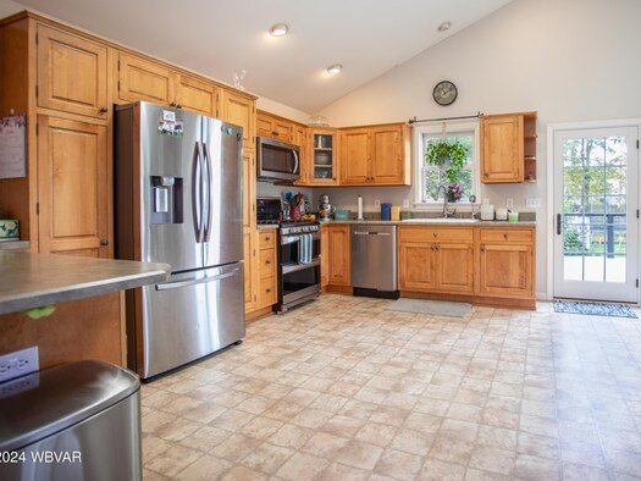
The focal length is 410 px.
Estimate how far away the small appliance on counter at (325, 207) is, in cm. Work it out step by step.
Endpoints: (325, 194), (325, 221)
True size: about 36.5 cm
Size in the image = 221 - 194 = 27 px
Distance = focal length * true size / size in the image = 410 * 36.5 / 27 = 554.3 cm
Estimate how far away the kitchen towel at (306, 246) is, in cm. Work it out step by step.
Endpoints: (305, 233), (305, 264)
True size: about 34.3 cm
Size in the image = 264 - 233 = 31 px
Distance = focal length * true size / size in the image = 410 * 34.3 / 31 = 453.6 cm
